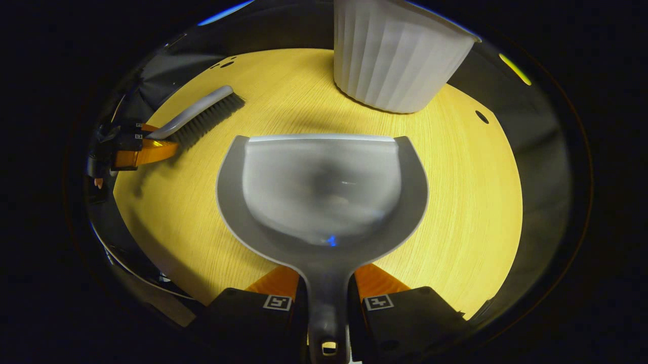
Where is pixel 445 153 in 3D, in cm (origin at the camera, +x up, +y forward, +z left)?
(5.7, 19.5, -18.7)

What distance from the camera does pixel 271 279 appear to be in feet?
0.309

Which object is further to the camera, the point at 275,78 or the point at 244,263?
the point at 275,78

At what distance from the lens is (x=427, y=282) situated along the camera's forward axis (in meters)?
0.136

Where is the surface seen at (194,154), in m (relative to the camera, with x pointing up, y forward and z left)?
(0.057, 0.192, 0.209)

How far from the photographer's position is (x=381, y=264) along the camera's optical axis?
14.9 cm

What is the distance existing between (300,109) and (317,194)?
15.4 cm

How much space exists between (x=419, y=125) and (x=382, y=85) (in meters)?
0.097

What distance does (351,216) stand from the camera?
15.7cm

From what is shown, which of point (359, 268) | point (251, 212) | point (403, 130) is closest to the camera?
point (359, 268)

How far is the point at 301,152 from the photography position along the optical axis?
0.172 metres

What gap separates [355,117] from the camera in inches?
8.39

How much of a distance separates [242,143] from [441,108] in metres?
0.367

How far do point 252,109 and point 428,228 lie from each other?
32.2 centimetres

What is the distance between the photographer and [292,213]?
157mm

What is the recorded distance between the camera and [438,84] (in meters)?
0.137

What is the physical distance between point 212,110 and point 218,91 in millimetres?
39

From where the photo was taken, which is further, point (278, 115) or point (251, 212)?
point (278, 115)

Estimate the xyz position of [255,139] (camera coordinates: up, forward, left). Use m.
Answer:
(0.061, 0.169, 0.080)

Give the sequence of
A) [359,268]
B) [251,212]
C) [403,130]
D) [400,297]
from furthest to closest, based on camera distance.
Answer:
1. [403,130]
2. [251,212]
3. [359,268]
4. [400,297]

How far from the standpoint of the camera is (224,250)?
149 mm

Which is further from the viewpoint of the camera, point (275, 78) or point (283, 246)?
point (275, 78)

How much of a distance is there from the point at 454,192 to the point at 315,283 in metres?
0.216
